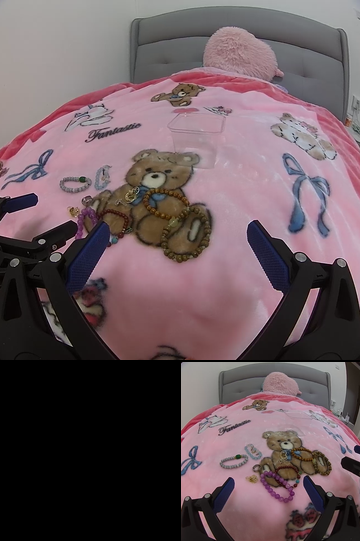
**Question:** closer to camera: point (x=225, y=102) or point (x=124, y=199)?
**Answer:** Point (x=124, y=199).

**Question:** Point (x=74, y=118) closer than 30 centimetres to the lens? Write 1 for yes and 0 for no.
**Answer:** 0

**Question:** Estimate the camera's range to point (x=74, y=252). Report lengths in centimetres.
**Answer:** 6.8 centimetres.

**Question:** camera to point (x=218, y=271) distance pls
Report lengths in centimetres.
**Answer:** 16.4 centimetres.

**Question:** Is the distance from the camera to point (x=246, y=175) greater than the distance to point (x=86, y=84)? Write 1 for yes and 0 for no.
**Answer:** 0

**Question:** If you stretched a string from point (x=74, y=252) straight to point (x=246, y=175), how long would it be? Report lengths in centimetres.
**Answer:** 27.1 centimetres.

